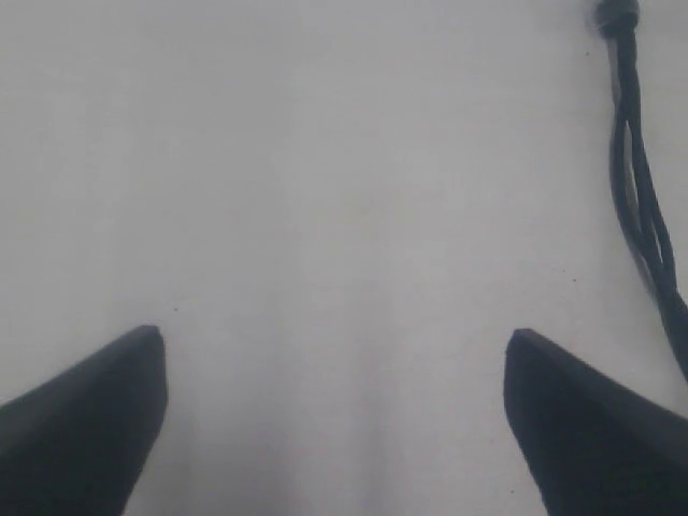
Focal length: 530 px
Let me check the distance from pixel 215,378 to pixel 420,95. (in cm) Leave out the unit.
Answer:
22.4
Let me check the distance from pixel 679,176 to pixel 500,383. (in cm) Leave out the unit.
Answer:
21.2
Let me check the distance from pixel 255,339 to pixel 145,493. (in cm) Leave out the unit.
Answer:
8.3
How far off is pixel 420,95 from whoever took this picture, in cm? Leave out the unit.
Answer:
35.9
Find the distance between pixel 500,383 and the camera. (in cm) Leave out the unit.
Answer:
29.3
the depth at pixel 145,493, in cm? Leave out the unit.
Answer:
23.7
